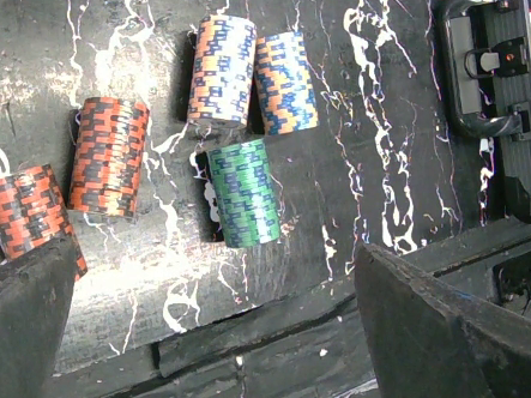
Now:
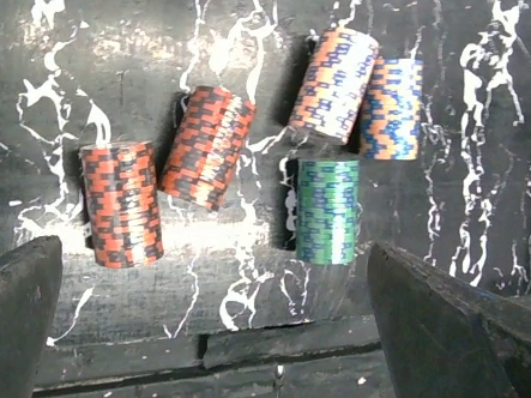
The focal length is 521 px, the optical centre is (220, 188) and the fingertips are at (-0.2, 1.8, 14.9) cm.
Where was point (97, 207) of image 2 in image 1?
[7, 239]
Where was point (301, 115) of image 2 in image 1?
[196, 107]
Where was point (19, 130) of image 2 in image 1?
out of view
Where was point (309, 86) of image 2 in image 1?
[198, 78]
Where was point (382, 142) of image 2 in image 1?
[282, 116]
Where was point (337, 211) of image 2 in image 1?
[253, 191]
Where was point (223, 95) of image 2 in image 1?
[111, 102]
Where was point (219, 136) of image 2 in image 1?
[117, 143]
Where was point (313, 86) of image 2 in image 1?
[201, 77]
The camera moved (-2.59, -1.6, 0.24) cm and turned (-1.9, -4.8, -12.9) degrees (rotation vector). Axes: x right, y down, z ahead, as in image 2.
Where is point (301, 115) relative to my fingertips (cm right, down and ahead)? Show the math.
In image 1: (196, 107)
Lens distortion: small
Without the rotation = (196, 107) rotated by (1.9, 4.8, 12.9) degrees = (260, 91)
Disparity in x = 260 − 301 = -41 px
Pixels from centre = 260 − 220 = 40 px
Depth = (focal length × move right − pixels from centre × move ahead) ÷ disparity = (521 × (-2.59) − 40 × 0.24) ÷ (-41) = (-1349.39 − 9.6) ÷ (-41) = -1358.99 ÷ (-41) = 33.1 cm
Right of the camera = (x − centre x) × depth ÷ focal length = (301 − 220) × 33.1 ÷ 521 = 5.1 cm
Down from the camera = (y − centre y) × depth ÷ focal length = (115 − 188) × 33.1 ÷ 521 = -4.6 cm
Offset = (right, down, depth) − fingertips = (5.1, -4.6, 33.1) − (-0.2, 1.8, 14.9) = (5.3, -6.4, 18.2) cm
Would closing now pinch that exact spot? no
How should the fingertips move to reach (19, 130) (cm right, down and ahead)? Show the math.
In image 1: out of view, so can't triangulate
Depth ≈ 29.0 cm
Right of the camera = (x − centre x) × depth ÷ focal length = (19 − 220) × 29.0 ÷ 521 = -11.2 cm
Down from the camera = (y − centre y) × depth ÷ focal length = (130 − 188) × 29.0 ÷ 521 = -3.2 cm
Offset = (right, down, depth) − fingertips = (-11.2, -3.2, 29.0) − (-0.2, 1.8, 14.9) = (-11.0, -5.0, 14.1) cm
Would closing now pinch that exact spot? no
